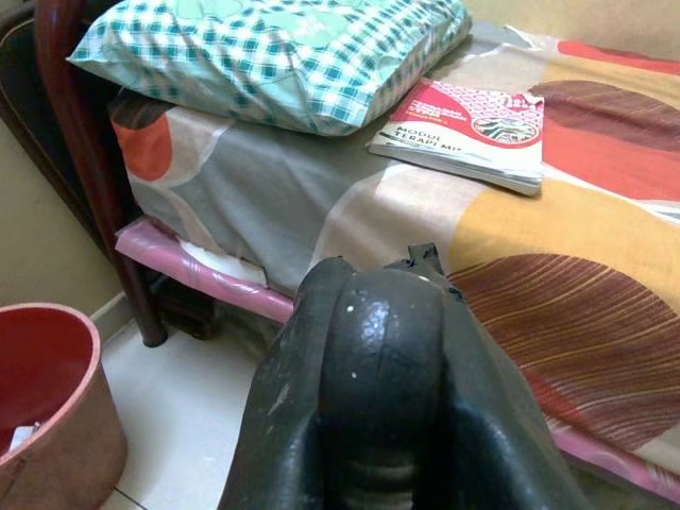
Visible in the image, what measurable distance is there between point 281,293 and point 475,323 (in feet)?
1.844

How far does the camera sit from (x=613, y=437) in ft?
1.572

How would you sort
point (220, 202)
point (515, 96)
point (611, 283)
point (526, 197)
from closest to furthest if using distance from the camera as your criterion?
point (611, 283) → point (526, 197) → point (220, 202) → point (515, 96)

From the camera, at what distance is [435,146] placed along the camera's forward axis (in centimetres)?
52.8

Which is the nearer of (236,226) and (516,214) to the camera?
(516,214)

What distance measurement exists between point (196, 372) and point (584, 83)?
2.979 ft

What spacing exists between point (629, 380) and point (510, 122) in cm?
35.4

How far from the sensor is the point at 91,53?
0.543 m

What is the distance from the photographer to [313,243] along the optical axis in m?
0.553

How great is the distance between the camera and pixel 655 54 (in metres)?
0.946

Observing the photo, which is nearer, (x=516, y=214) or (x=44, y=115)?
(x=516, y=214)

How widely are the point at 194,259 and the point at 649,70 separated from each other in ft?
3.057

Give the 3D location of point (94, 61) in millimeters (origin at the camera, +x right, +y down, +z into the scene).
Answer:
(-312, -233, 541)

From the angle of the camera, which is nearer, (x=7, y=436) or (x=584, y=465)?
(x=584, y=465)

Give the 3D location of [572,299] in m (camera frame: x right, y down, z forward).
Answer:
(0.232, 0.052, 0.438)

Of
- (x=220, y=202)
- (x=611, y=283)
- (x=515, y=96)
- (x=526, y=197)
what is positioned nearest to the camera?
(x=611, y=283)

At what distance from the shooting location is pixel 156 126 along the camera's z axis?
1.886 feet

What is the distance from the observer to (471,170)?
49.0 centimetres

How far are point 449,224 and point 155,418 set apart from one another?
0.661 metres

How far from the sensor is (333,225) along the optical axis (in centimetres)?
52.5

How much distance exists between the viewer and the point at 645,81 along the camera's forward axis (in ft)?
2.663

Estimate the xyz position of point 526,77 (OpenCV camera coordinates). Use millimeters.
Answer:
(324, -301, 767)

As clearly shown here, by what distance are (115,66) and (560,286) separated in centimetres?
58.4
